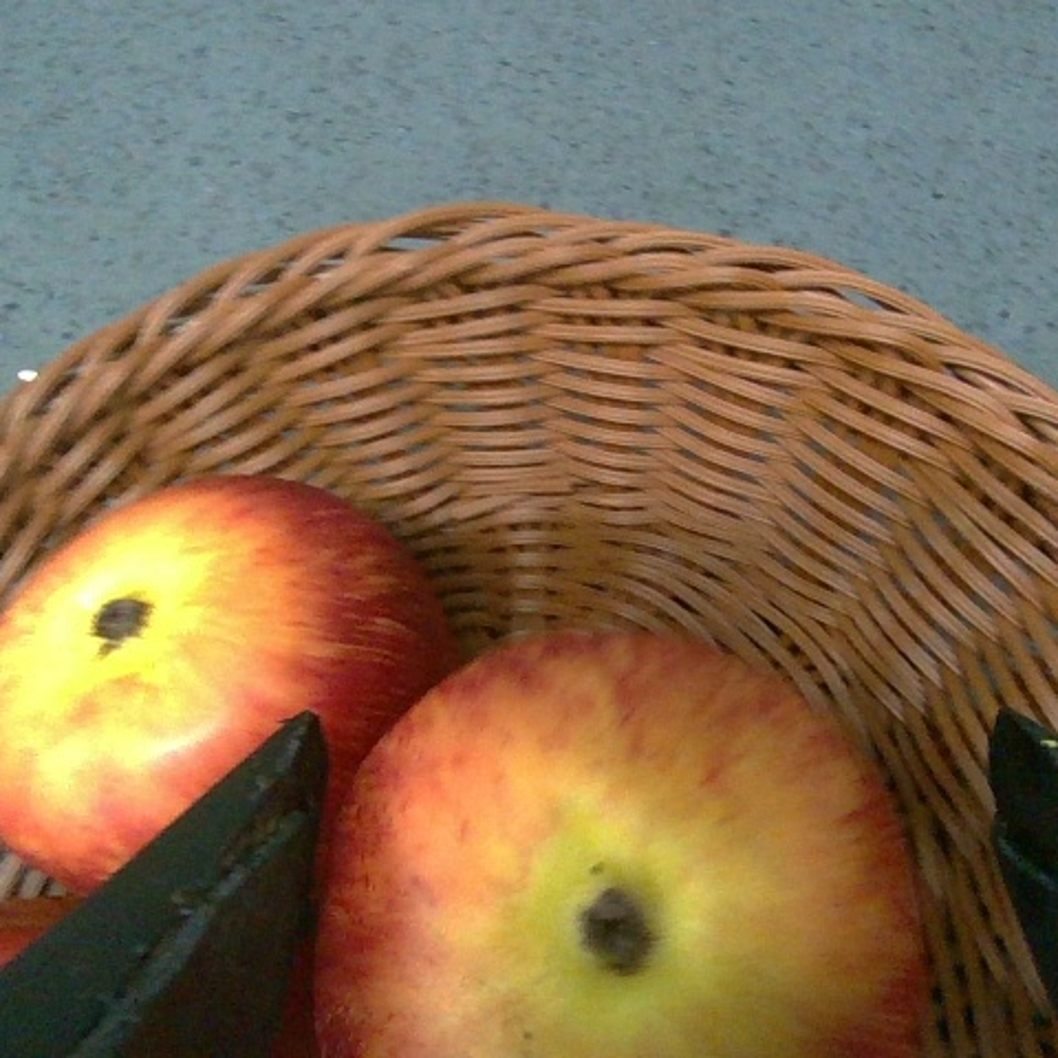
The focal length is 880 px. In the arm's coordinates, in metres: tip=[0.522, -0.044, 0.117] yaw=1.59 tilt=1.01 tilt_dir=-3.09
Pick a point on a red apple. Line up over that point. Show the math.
Red apple: at (611, 847)
Spot straight below the gripper: (640, 727)
Offset right in the picture: about -0.003 m
Offset up in the picture: about -0.015 m
Picture right, in the arm's axes = (cos(yaw), sin(yaw)) = (cos(1.59), sin(1.59)) = (-0.019, 1.000)
Picture up, in the arm's axes = (-sin(yaw), cos(yaw)) = (-1.000, -0.019)
Move = offset right * picture right + offset up * picture up = -0.003 * (-0.019, 1.000) + (-0.015) * (-1.000, -0.019) = (0.015, -0.003) m
New position = tip + move = (0.522, -0.044) + (0.015, -0.003) = (0.537, -0.047) m
Length of the move = sqrt(0.015^2 + (-0.003)^2) = 0.015 m
Lined up to begin with (within 0.02 m)? 0.015 < 0.02, so yes
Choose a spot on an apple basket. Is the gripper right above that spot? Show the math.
Apple basket: at (616, 424)
Spot straight below the gripper: (640, 727)
Offset right in the picture: about 0.001 m
Offset up in the picture: about 0.079 m
Picture right, in the arm's axes = (cos(yaw), sin(yaw)) = (cos(1.59), sin(1.59)) = (-0.019, 1.000)
Picture up, in the arm's axes = (-sin(yaw), cos(yaw)) = (-1.000, -0.019)
Move = offset right * picture right + offset up * picture up = 0.001 * (-0.019, 1.000) + 0.079 * (-1.000, -0.019) = (-0.079, -0.001) m
New position = tip + move = (0.522, -0.044) + (-0.079, -0.001) = (0.443, -0.045) m
Length of the move = sqrt((-0.079)^2 + (-0.001)^2) = 0.079 m
Lined up (within 0.02 m)? 0.079 >= 0.02, so no
